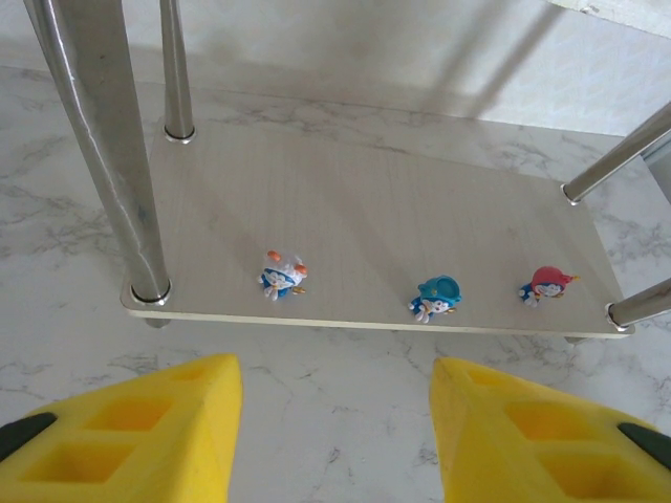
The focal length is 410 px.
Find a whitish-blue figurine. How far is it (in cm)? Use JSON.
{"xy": [438, 293], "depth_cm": 33.1}
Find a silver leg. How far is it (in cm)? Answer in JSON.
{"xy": [80, 31], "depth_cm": 12.3}
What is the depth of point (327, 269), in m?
0.362
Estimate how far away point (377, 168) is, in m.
0.437
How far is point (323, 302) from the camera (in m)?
0.346
